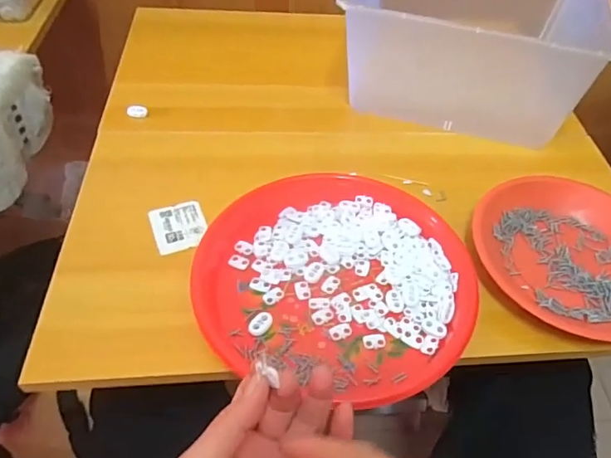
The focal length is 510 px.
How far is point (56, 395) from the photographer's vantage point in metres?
0.667

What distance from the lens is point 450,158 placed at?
669 millimetres

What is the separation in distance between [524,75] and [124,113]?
1.437 feet

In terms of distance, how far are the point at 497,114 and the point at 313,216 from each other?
0.258m

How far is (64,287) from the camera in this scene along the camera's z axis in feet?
1.519

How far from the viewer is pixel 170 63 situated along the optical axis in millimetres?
622

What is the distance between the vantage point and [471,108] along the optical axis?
58.1cm

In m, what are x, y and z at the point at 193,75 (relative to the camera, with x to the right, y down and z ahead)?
(-0.137, -0.189, 0.637)

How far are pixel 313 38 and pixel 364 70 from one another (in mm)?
119

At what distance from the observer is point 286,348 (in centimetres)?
41.6

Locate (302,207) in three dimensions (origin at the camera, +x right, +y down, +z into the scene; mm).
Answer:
(-2, -21, 519)

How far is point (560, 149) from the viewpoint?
619mm

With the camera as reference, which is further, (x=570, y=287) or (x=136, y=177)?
(x=136, y=177)

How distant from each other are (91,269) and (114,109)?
0.195 m

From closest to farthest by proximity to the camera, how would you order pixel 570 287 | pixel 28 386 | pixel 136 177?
pixel 28 386 < pixel 570 287 < pixel 136 177

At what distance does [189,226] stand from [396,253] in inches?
7.87

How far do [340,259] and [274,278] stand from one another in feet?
0.210

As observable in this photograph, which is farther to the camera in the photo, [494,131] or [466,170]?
[466,170]

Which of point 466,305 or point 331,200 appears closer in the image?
point 466,305

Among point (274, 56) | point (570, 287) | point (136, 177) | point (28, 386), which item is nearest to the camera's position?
point (28, 386)

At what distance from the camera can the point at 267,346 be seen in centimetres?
41.6

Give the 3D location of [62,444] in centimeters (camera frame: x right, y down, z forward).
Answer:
(-30.4, 27.1, 66.6)

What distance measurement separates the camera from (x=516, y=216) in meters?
0.515
